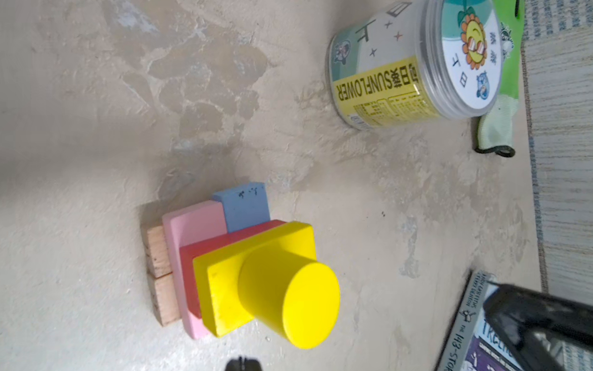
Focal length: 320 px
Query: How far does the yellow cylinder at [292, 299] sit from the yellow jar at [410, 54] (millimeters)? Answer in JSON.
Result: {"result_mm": 158}
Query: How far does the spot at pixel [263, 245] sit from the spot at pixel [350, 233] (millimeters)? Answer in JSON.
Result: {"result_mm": 144}
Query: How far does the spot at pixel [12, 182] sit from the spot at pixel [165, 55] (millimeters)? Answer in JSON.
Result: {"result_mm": 98}
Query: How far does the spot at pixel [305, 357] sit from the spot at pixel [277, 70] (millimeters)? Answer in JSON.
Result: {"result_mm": 198}
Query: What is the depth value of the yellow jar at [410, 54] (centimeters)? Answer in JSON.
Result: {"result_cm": 20.6}
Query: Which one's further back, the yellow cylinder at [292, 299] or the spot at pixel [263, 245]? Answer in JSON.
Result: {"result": "spot at pixel [263, 245]"}
